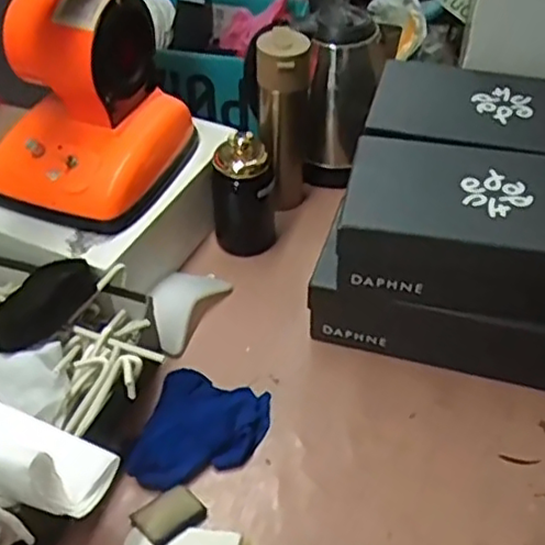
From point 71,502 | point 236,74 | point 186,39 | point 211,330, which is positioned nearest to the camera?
point 71,502

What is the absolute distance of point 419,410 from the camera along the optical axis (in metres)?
0.73

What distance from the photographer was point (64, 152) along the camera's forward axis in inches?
29.95

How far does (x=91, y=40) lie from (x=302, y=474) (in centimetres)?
48.0

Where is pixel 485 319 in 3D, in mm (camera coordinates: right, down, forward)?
(216, 48, 701)

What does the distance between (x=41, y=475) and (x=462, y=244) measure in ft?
1.34

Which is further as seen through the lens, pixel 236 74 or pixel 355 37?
pixel 236 74

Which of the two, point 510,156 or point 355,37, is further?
point 355,37

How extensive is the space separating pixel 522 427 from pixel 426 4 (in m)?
0.70

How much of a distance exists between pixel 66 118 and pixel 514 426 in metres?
0.58

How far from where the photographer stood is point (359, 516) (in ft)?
2.14

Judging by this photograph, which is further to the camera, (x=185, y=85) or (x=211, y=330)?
(x=185, y=85)

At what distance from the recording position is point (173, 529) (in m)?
0.63

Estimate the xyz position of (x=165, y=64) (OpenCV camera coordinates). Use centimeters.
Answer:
(-15.4, -29.9, 100.7)

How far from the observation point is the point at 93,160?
758 mm

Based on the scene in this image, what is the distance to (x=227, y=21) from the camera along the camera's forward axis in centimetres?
112.5

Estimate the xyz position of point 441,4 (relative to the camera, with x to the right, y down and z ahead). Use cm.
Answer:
(26.1, -41.3, 107.5)

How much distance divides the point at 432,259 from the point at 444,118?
7.49 inches

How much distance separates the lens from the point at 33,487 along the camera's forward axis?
515 mm

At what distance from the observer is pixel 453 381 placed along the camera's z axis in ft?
2.50

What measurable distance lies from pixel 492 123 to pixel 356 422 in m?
0.36

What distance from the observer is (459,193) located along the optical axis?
0.69m

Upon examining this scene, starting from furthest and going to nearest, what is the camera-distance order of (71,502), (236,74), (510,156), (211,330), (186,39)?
(186,39), (236,74), (211,330), (510,156), (71,502)
